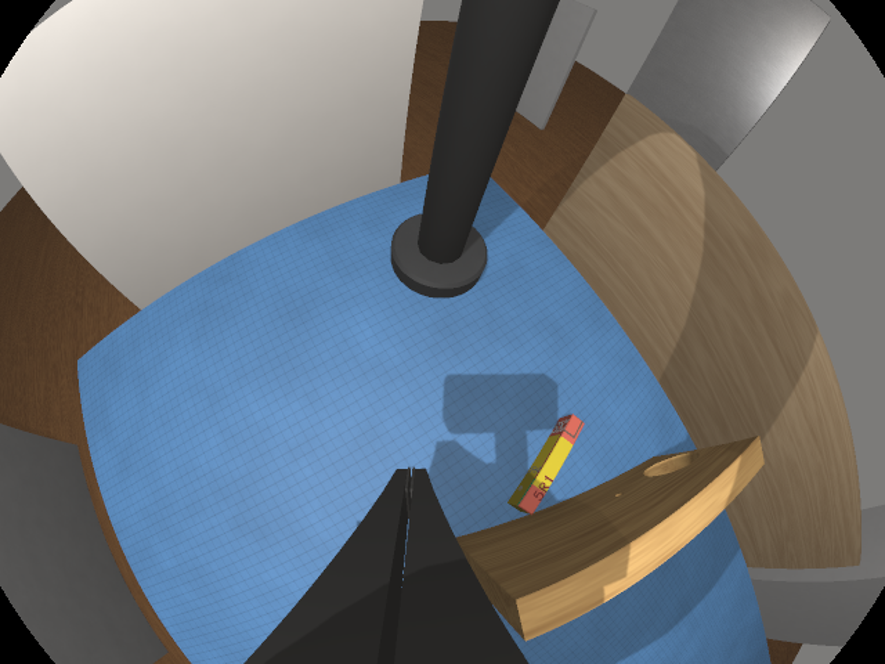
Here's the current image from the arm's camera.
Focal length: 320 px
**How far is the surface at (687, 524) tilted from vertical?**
90°

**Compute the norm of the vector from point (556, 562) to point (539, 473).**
10 cm

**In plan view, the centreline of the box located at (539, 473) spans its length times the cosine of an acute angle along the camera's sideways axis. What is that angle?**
53°

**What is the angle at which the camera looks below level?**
65°

